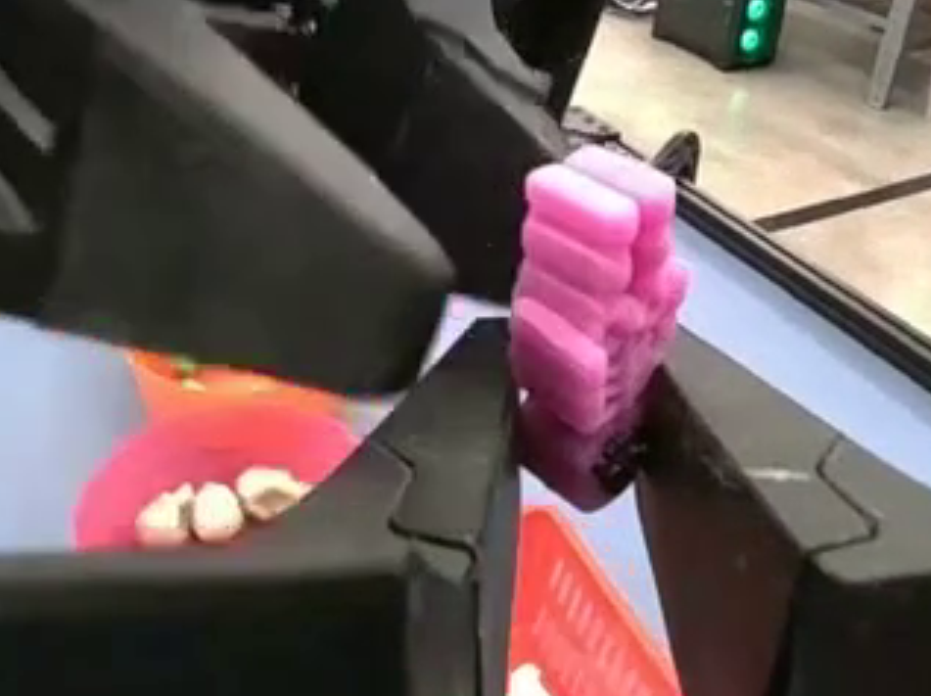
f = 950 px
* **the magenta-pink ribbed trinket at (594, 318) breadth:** 16 mm
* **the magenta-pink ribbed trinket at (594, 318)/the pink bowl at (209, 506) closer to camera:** the magenta-pink ribbed trinket
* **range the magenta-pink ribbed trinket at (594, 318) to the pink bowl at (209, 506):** 355 mm
